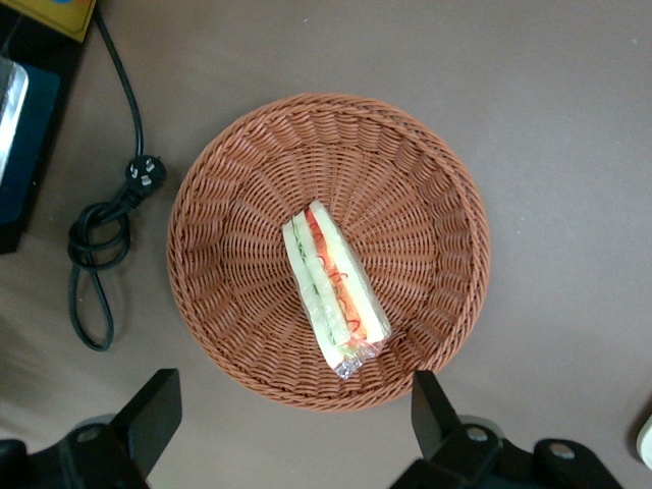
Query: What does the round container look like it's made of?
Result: It looks like woven wicker or rattan.
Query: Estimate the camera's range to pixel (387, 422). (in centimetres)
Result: 44.1 cm
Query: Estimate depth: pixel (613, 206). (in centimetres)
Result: 38.3 cm
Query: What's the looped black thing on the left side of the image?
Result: It's a black power cable with a plug on it.
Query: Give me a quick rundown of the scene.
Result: A wrapped sandwich sits in a round brown wicker basket on a plain grey surface. A black power cable with a plug lies to the left, near a dark object with blue and yellow parts at the top-left corner. Black gripper parts show along the bottom edge.
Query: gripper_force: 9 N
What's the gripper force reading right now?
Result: 9 N
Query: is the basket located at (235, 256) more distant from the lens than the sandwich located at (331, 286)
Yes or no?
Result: yes
